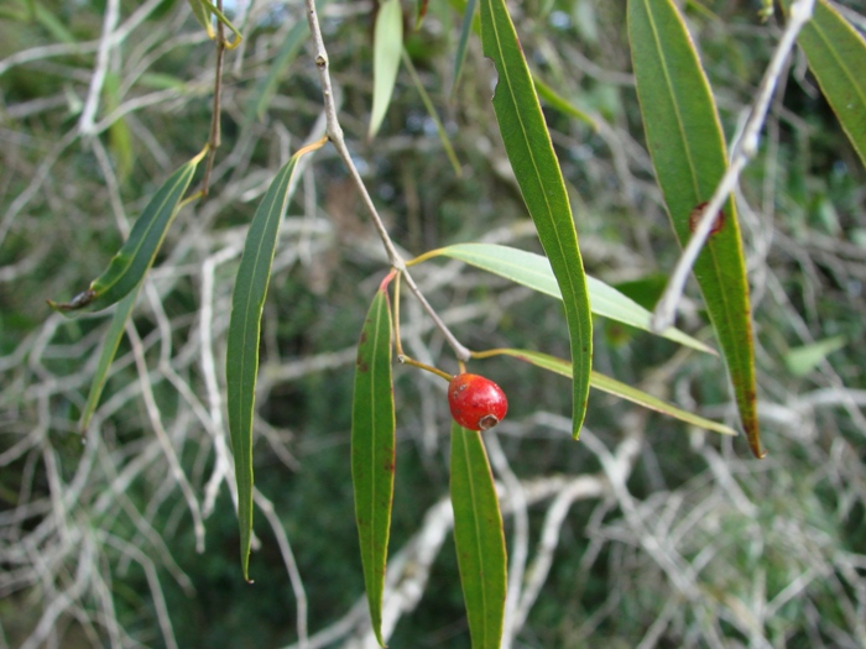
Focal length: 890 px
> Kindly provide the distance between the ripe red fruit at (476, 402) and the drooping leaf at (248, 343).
3.8 centimeters
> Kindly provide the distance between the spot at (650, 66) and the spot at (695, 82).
0.7 centimeters
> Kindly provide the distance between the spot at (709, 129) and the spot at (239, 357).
8.0 centimeters
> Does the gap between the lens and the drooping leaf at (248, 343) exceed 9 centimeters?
yes
